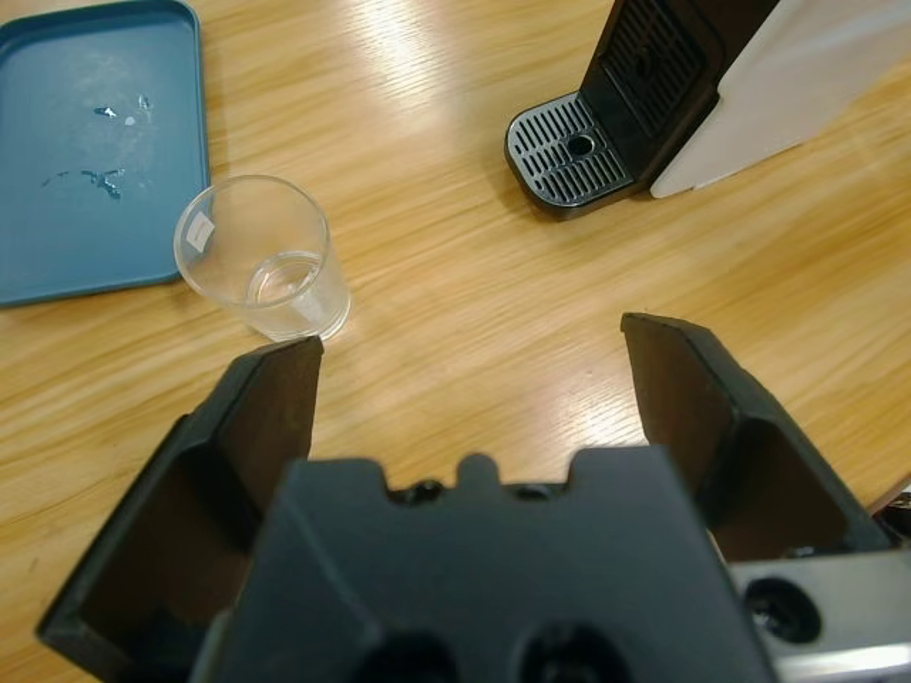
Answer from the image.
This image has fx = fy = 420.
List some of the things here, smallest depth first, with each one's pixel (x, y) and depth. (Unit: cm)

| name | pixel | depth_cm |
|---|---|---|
| clear glass cup | [256, 246] | 28.6 |
| blue tray | [103, 137] | 29.3 |

